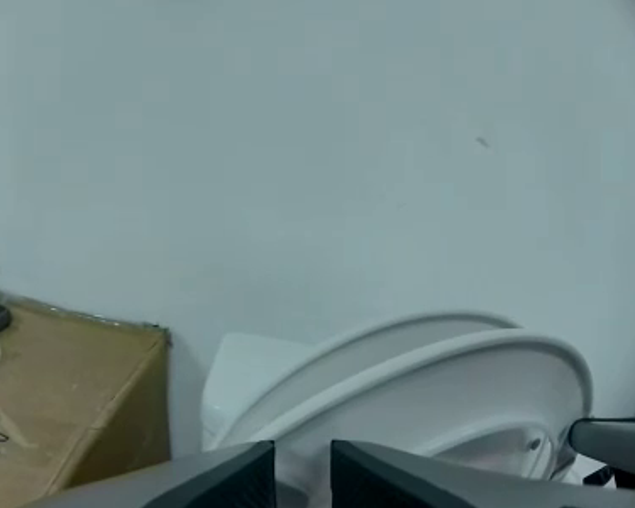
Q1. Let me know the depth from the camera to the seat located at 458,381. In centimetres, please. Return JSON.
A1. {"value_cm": 11.2}

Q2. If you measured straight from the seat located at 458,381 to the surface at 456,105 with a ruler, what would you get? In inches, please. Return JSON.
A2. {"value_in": 15.4}

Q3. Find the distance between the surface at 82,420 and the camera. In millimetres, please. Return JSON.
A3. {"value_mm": 139}

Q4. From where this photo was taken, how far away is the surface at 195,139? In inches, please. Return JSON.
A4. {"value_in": 11.8}

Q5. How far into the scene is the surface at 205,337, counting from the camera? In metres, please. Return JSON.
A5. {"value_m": 0.333}

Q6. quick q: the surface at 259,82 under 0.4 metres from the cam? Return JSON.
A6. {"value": true}

